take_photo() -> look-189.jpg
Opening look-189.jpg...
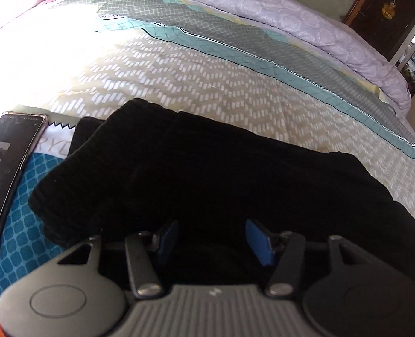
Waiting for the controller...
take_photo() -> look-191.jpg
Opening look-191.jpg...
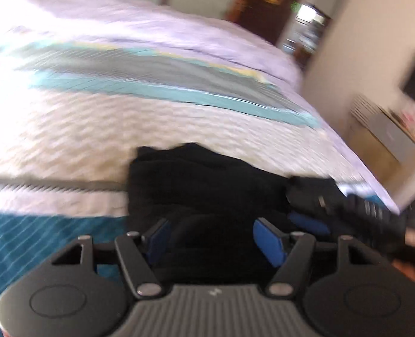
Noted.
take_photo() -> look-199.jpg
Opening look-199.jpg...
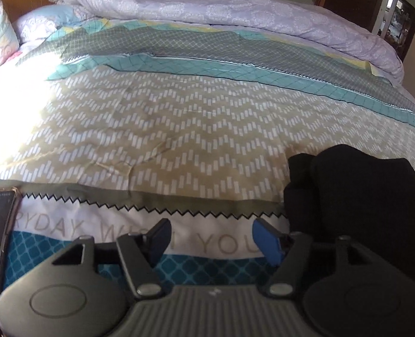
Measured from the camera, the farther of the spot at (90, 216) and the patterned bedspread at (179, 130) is the patterned bedspread at (179, 130).
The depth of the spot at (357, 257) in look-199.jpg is 2.9 inches.
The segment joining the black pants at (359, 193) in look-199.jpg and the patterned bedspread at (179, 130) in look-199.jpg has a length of 8.4 inches.
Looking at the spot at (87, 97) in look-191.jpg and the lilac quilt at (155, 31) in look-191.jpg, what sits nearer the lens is the spot at (87, 97) in look-191.jpg.
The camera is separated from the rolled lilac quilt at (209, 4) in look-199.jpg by 29.4 inches.
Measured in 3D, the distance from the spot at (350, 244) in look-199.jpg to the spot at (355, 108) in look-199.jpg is 17.7 inches.
